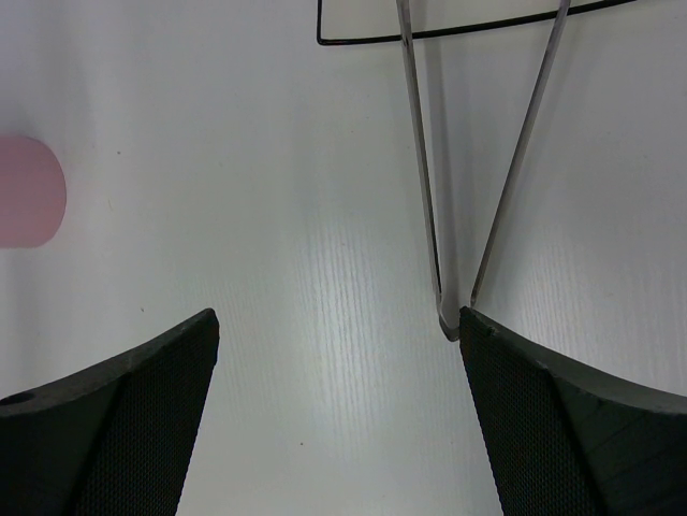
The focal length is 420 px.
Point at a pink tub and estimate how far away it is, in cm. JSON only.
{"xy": [30, 204], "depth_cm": 36.8}
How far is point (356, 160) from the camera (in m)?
0.291
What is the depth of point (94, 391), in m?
0.078
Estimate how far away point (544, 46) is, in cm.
24.8
